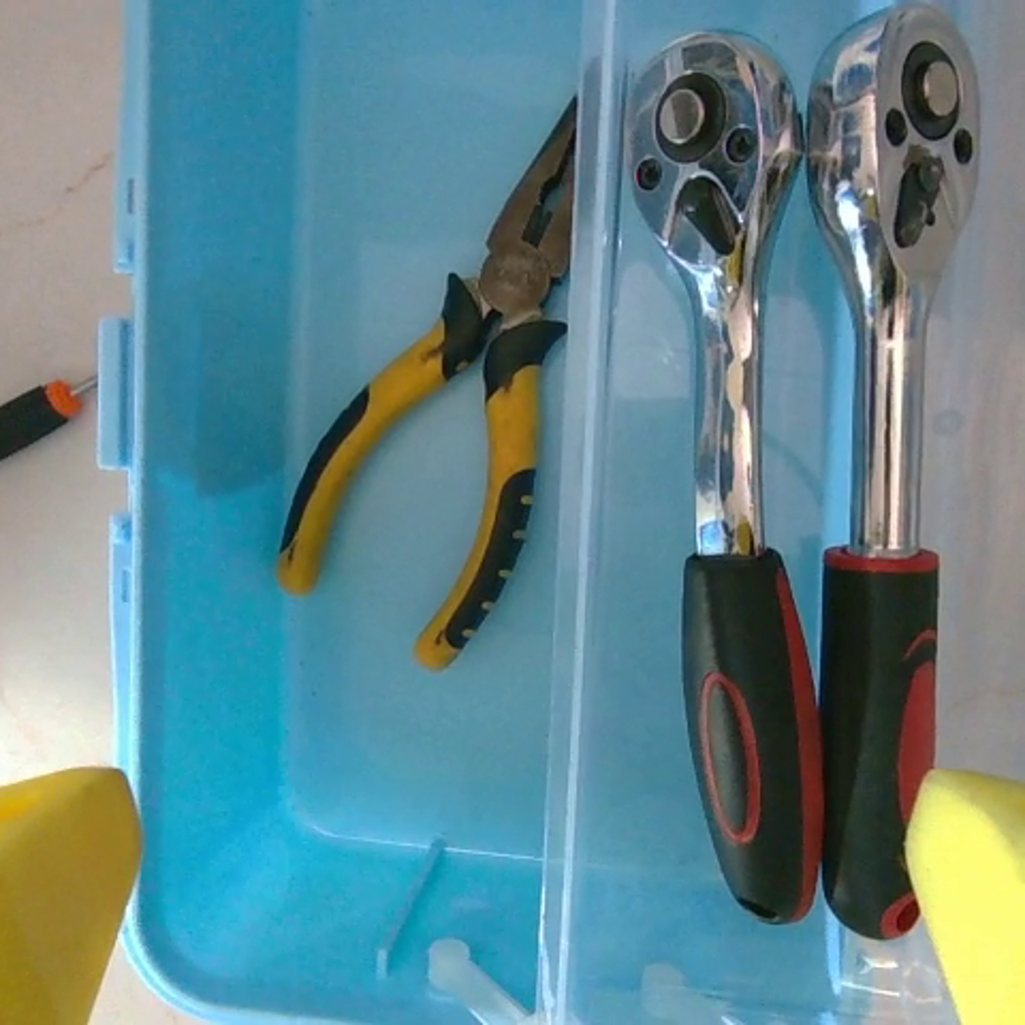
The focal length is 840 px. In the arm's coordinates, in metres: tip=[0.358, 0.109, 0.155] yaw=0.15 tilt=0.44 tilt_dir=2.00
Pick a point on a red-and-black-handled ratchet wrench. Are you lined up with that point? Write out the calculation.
Red-and-black-handled ratchet wrench: at (893, 137)
Spot straight below the gripper: (557, 704)
Offset right in the image ≈ 0.050 m
Offset up in the image ≈ 0.089 m
Image right, in the arm's axes = (cos(yaw), sin(yaw)) = (cos(0.15), sin(0.15)) = (0.989, 0.149)
Image up, in the arm's axes = (-sin(yaw), cos(yaw)) = (-0.149, 0.989)
Move = offset right · image right + offset up · image up = 0.050 · (0.989, 0.149) + 0.089 · (-0.149, 0.989) = (0.036, 0.095) m
Goal = tip + move = (0.358, 0.109) + (0.036, 0.095) = (0.394, 0.204) m
Distance to move = √(0.036² + 0.095²) = 0.102 m
Lined up (within 0.02 m)? 0.102 ≥ 0.02, so no
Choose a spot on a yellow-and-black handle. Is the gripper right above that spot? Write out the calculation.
Yellow-and-black handle: at (519, 351)
Spot straight below the gripper: (557, 704)
Offset right in the image ≈ -0.017 m
Offset up in the image ≈ 0.069 m
Image right, in the arm's axes = (cos(yaw), sin(yaw)) = (cos(0.15), sin(0.15)) = (0.989, 0.149)
Image up, in the arm's axes = (-sin(yaw), cos(yaw)) = (-0.149, 0.989)
Move = offset right · image right + offset up · image up = -0.017 · (0.989, 0.149) + 0.069 · (-0.149, 0.989) = (-0.027, 0.066) m
Goal = tip + move = (0.358, 0.109) + (-0.027, 0.066) = (0.331, 0.175) m
Distance to move = √((-0.027)² + 0.066²) = 0.071 m
Lined up (within 0.02 m)? 0.071 ≥ 0.02, so no
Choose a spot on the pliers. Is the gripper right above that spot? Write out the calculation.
Pliers: at (496, 310)
Spot straight below the gripper: (557, 704)
Offset right in the image ≈ -0.023 m
Offset up in the image ≈ 0.080 m
Image right, in the arm's axes = (cos(yaw), sin(yaw)) = (cos(0.15), sin(0.15)) = (0.989, 0.149)
Image up, in the arm's axes = (-sin(yaw), cos(yaw)) = (-0.149, 0.989)
Move = offset right · image right + offset up · image up = -0.023 · (0.989, 0.149) + 0.080 · (-0.149, 0.989) = (-0.035, 0.076) m
Goal = tip + move = (0.358, 0.109) + (-0.035, 0.076) = (0.323, 0.185) m
Distance to move = √((-0.035)² + 0.076²) = 0.084 m
Lined up (within 0.02 m)? 0.084 ≥ 0.02, so no
